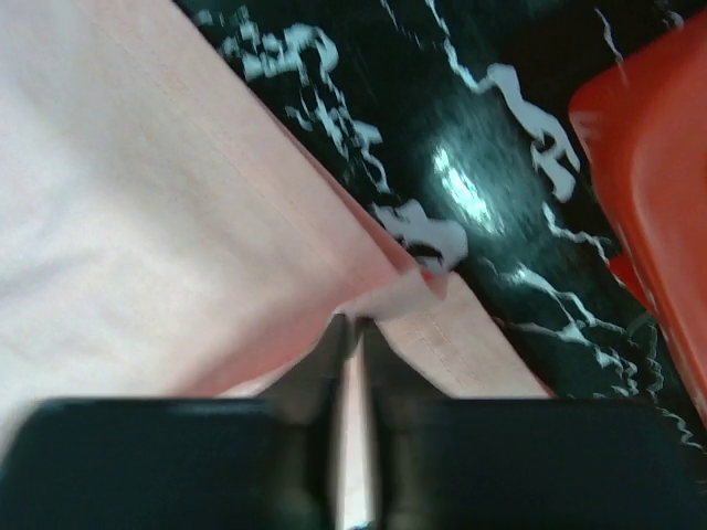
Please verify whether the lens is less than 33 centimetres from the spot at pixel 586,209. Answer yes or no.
Yes.
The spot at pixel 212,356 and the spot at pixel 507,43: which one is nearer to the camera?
The spot at pixel 507,43.
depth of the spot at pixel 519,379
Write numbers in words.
Nineteen centimetres.
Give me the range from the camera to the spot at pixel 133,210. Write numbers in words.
Seventeen centimetres.
